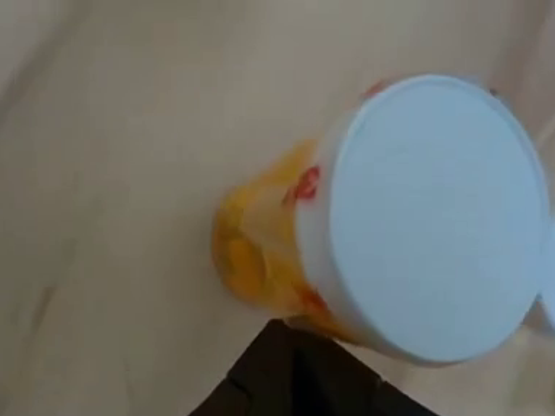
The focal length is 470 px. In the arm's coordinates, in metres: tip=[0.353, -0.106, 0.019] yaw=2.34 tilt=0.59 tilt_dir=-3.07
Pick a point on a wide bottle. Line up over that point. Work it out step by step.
Wide bottle: at (391, 225)
Where the gripper would land: (292, 347)
Offset right in the picture ≈ -0.007 m, ignoring height (the point only appears right of the landing spot because of the viewpoint)
Offset up in the picture ≈ 0.021 m
Picture right, in the arm's axes = (cos(yaw), sin(yaw)) = (cos(2.34), sin(2.34)) = (-0.696, 0.718)
Picture up, in the arm's axes = (-sin(yaw), cos(yaw)) = (-0.718, -0.696)
Move = offset right × picture right + offset up × picture up = -0.007 × (-0.696, 0.718) + 0.021 × (-0.718, -0.696) = (-0.010, -0.020) m
Goal = tip + move = (0.353, -0.106) + (-0.010, -0.020) = (0.343, -0.126) m
Distance to move = √((-0.010)² + (-0.020)²) = 0.022 m
Lined up before the move (within 0.02 m)? 0.022 ≥ 0.02, so no
